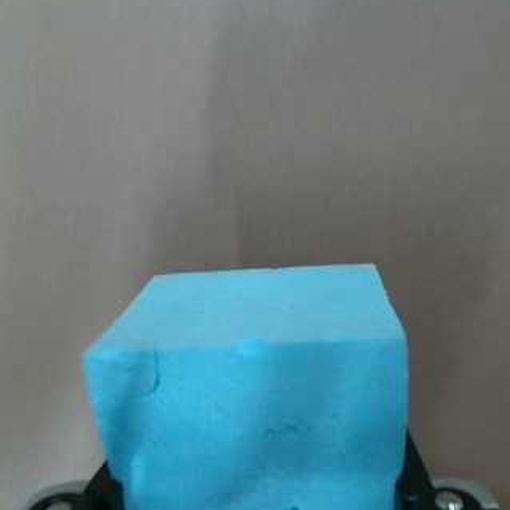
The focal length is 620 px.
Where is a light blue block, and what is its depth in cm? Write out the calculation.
Pixel: (248, 387)
Edge pixels: (99, 430), (405, 430)
Size in the image = 405 - 99 = 306 px
Actual size ≈ 6.1 cm
Depth = focal length · actual size / size in the image = 620 · 6.1 / 306 = 12.4 cm
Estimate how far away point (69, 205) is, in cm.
22.2
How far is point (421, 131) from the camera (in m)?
0.221
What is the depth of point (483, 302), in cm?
23.7
